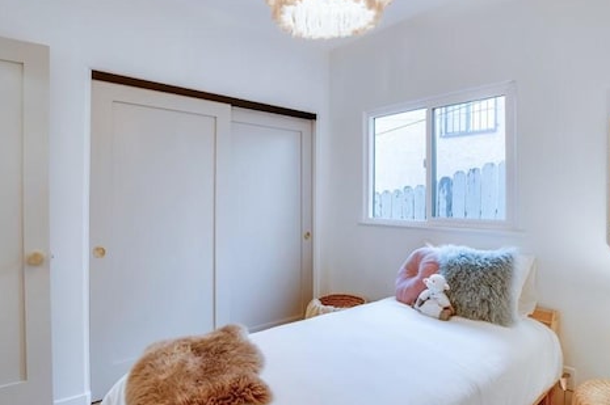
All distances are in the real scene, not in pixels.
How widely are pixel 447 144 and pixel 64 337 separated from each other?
287cm

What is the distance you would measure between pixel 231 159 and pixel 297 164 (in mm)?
664

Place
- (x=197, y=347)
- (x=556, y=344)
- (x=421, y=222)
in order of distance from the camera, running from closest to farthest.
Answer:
(x=197, y=347) < (x=556, y=344) < (x=421, y=222)

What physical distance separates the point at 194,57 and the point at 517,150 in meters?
2.40

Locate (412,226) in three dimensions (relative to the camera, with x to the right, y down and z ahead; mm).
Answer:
(879, 189, 2730)

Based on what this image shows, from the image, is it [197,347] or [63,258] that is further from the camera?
[63,258]

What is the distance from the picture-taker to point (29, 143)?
6.78ft

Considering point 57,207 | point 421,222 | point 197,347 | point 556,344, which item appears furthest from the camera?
point 421,222

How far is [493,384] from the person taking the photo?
1.36m

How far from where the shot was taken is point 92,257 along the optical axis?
2.38 metres

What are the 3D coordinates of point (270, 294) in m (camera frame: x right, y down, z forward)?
(-0.29, 0.84, 3.22)

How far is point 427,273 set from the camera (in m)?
2.17

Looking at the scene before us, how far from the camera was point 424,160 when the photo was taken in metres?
2.73

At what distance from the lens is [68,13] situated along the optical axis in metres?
2.27

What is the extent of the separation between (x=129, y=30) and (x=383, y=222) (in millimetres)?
2363

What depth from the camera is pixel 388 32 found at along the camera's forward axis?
9.53 feet

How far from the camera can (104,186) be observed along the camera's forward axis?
2405 millimetres

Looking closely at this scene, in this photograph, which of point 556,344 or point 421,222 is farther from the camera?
point 421,222

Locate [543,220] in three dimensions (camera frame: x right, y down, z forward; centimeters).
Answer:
(146, 11, 199)

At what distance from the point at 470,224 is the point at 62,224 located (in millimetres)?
2651

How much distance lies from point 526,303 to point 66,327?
2808mm

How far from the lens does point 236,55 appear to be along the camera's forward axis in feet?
9.57

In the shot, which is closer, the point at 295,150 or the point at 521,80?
the point at 521,80
